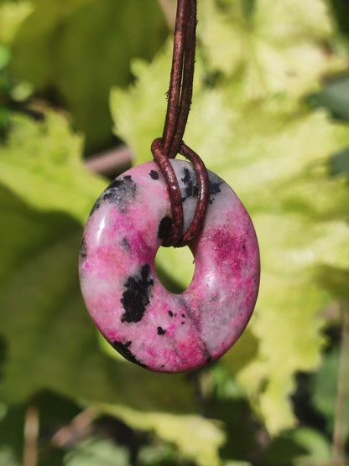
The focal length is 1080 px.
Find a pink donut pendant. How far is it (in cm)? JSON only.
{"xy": [140, 286], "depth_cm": 19.6}
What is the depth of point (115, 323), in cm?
19.5
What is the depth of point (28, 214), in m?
0.291
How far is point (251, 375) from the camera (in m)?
0.278
